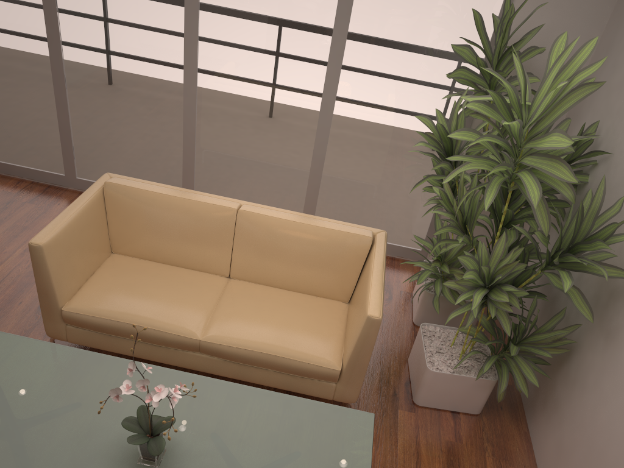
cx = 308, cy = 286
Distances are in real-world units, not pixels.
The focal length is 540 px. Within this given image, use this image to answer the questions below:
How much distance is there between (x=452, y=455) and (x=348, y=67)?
2604 mm

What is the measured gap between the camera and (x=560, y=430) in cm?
283

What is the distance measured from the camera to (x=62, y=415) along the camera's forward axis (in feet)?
7.06

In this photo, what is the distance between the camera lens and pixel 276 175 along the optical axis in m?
4.26

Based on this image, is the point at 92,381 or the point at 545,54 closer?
the point at 92,381

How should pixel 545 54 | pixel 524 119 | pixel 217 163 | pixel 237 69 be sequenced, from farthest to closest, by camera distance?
pixel 217 163 > pixel 237 69 > pixel 545 54 > pixel 524 119

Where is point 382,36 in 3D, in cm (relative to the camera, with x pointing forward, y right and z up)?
(357, 50, 165)

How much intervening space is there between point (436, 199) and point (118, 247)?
6.84 feet

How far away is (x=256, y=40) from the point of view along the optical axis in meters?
3.70

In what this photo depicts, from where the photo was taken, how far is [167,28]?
374 centimetres

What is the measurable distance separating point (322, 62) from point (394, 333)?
194cm

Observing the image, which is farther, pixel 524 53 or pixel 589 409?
pixel 524 53

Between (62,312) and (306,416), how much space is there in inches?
58.1

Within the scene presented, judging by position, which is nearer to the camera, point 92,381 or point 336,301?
point 92,381

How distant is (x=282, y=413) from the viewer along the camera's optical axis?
2.33 metres

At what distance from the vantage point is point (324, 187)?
4259mm

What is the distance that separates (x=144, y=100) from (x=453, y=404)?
3098mm

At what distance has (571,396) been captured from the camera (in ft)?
9.16

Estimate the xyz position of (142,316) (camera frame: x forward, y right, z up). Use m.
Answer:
(2.88, -0.88, -0.16)

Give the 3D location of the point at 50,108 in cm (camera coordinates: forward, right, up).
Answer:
(421, -201, 140)

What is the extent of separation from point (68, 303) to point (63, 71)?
6.89 feet

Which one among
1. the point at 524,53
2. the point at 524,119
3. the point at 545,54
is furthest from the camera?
the point at 545,54

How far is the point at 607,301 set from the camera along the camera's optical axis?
2.64 metres
